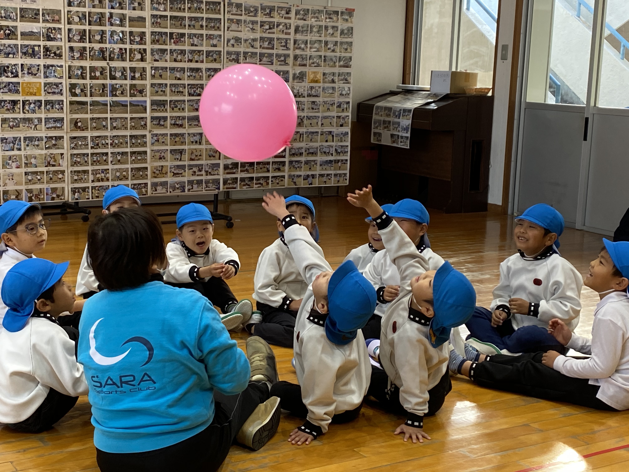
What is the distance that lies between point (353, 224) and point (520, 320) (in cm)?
304

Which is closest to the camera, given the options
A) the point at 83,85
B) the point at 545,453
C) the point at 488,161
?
the point at 545,453

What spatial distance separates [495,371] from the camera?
271cm

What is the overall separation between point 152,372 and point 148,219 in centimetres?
37

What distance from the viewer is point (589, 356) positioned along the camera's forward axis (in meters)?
2.89

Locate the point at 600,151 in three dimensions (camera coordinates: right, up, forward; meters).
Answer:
(2.34, 0.69, 5.78)

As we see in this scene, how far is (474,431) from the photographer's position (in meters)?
2.36

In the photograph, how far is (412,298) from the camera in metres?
2.28

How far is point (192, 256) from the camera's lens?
3.41 m

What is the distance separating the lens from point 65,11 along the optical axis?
5258 millimetres

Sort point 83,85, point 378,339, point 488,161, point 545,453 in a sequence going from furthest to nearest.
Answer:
point 488,161
point 83,85
point 378,339
point 545,453

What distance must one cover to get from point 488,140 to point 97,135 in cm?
352

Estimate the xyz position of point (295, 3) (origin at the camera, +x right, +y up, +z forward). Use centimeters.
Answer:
(-18, 223, 679)

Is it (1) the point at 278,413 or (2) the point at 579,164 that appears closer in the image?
(1) the point at 278,413

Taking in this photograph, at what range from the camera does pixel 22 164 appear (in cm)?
537

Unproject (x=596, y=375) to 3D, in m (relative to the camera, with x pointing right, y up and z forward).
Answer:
(0.98, -0.48, 2.45)

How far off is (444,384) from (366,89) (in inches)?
212

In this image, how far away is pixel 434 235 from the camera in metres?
5.64

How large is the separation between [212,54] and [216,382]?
15.1 ft

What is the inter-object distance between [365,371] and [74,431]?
3.20 ft

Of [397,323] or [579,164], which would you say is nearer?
[397,323]

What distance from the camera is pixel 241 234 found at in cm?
551

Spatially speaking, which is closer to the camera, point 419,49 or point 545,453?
point 545,453
